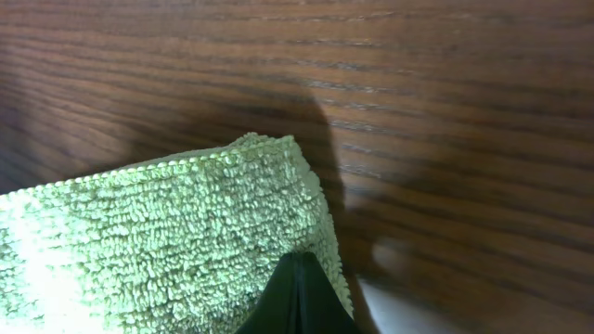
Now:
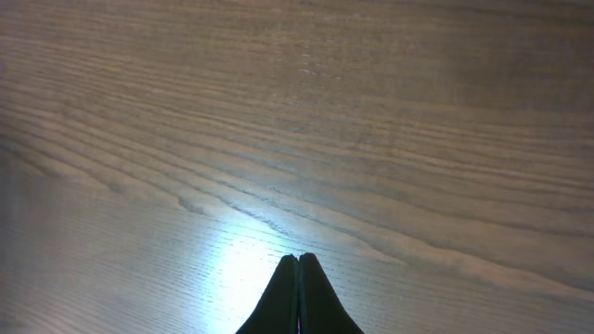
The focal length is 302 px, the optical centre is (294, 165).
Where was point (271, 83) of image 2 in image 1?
[361, 58]
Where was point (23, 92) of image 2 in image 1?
out of view
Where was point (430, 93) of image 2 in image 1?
out of view
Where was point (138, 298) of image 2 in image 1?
out of view
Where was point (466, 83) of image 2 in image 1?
out of view
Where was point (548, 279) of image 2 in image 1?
out of view
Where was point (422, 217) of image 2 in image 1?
out of view
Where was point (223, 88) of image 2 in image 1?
[243, 80]
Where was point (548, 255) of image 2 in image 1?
out of view
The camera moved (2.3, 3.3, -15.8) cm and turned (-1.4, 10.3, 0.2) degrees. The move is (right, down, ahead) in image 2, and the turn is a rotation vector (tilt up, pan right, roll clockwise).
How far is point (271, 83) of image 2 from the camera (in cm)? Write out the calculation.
Same point in image 1: (361, 58)
Lens distortion: small
Without the rotation = (361, 58) rotated by (1.4, -10.3, -0.2) degrees = (306, 52)
Parallax in x = 306 - 271 = 35 px
Pixels from centre = 306 - 294 = 12 px
Depth = (focal length * move right - pixels from centre * move ahead) / parallax = (302 * 2.3 - 12 * (-15.8)) / 35 = (694.6 - (-189.6)) / 35 = 884.2 / 35 = 25.3 cm
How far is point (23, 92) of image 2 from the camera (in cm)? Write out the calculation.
Same point in image 1: out of view, so can't triangulate
Depth ~ 32.1 cm
